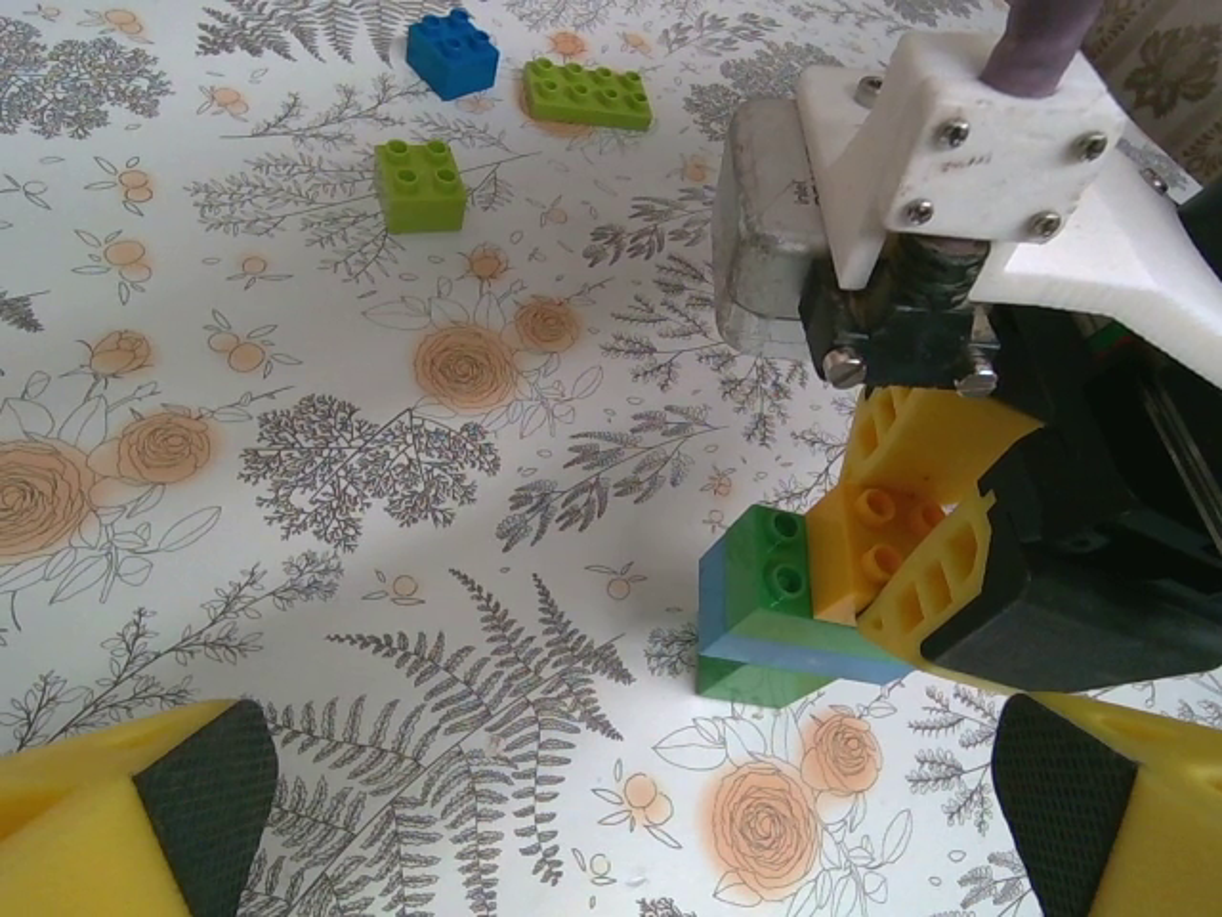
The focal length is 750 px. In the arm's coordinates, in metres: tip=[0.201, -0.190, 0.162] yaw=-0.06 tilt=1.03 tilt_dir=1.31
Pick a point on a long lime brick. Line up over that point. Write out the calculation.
Long lime brick: pixel (587, 92)
Spot straight below the gripper: (475, 835)
Error right in the picture ≈ 0.023 m
Error up in the picture ≈ 0.334 m
Picture right, in the arm's axes = (cos(yaw), sin(yaw)) = (cos(-0.06), sin(-0.06)) = (0.998, -0.060)
Picture up, in the arm's axes = (-sin(yaw), cos(yaw)) = (0.060, 0.998)
Move = error right × picture right + error up × picture up = 0.023 × (0.998, -0.060) + 0.334 × (0.060, 0.998) = (0.043, 0.332) m
New position = tip + move = (0.201, -0.190) + (0.043, 0.332) = (0.244, 0.142) m
Length of the move = √(0.043² + 0.332²) = 0.335 m
Lined up already (within 0.02 m)? 0.335 ≥ 0.02, so no
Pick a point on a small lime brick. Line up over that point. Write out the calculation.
Small lime brick: pixel (421, 186)
Spot straight below the gripper: (475, 835)
Error right in the picture ≈ -0.047 m
Error up in the picture ≈ 0.235 m
Picture right, in the arm's axes = (cos(yaw), sin(yaw)) = (cos(-0.06), sin(-0.06)) = (0.998, -0.060)
Picture up, in the arm's axes = (-sin(yaw), cos(yaw)) = (0.060, 0.998)
Move = error right × picture right + error up × picture up = -0.047 × (0.998, -0.060) + 0.235 × (0.060, 0.998) = (-0.033, 0.237) m
New position = tip + move = (0.201, -0.190) + (-0.033, 0.237) = (0.168, 0.047) m
Length of the move = √((-0.033)² + 0.237²) = 0.239 m
Lined up already (within 0.02 m)? 0.239 ≥ 0.02, so no
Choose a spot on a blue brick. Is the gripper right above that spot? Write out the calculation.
Blue brick: pixel (451, 50)
Spot straight below the gripper: (475, 835)
Error right in the picture ≈ -0.044 m
Error up in the picture ≈ 0.322 m
Picture right, in the arm's axes = (cos(yaw), sin(yaw)) = (cos(-0.06), sin(-0.06)) = (0.998, -0.060)
Picture up, in the arm's axes = (-sin(yaw), cos(yaw)) = (0.060, 0.998)
Move = error right × picture right + error up × picture up = -0.044 × (0.998, -0.060) + 0.322 × (0.060, 0.998) = (-0.025, 0.324) m
New position = tip + move = (0.201, -0.190) + (-0.025, 0.324) = (0.176, 0.134) m
Length of the move = √((-0.025)² + 0.324²) = 0.325 m
Lined up (within 0.02 m)? 0.325 ≥ 0.02, so no
